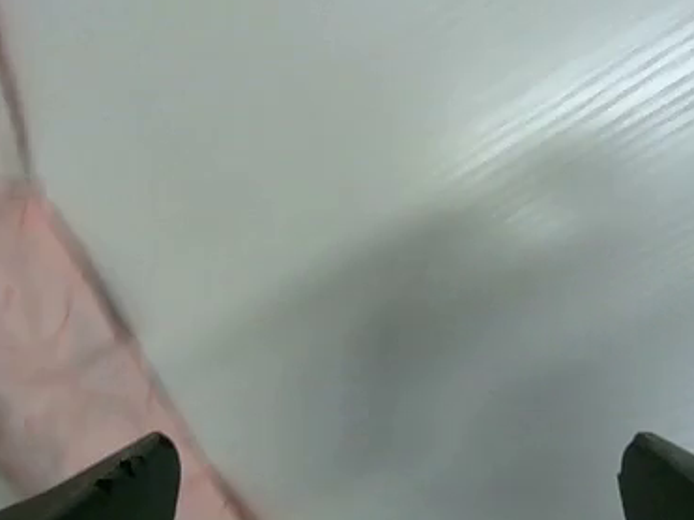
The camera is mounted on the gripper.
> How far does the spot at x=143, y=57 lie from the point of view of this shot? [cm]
28.0 centimeters
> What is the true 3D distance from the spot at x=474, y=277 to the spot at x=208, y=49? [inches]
4.9 inches
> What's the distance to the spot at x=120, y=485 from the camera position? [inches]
4.7 inches
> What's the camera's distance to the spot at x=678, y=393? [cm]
23.3 centimeters
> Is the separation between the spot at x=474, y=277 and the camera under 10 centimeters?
No
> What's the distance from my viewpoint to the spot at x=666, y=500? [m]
0.116 meters
